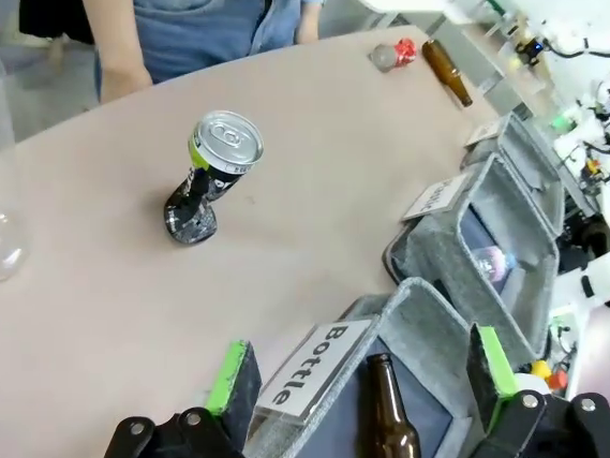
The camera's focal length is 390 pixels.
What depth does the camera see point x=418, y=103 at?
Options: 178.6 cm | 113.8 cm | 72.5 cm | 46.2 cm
72.5 cm
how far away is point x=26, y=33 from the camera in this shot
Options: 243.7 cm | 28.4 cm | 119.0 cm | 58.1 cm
119.0 cm
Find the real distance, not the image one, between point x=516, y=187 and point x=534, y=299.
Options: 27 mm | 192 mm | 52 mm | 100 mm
192 mm
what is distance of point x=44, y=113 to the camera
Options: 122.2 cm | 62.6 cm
122.2 cm
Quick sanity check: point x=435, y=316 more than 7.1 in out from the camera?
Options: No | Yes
Yes
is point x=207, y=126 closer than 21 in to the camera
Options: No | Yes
Yes
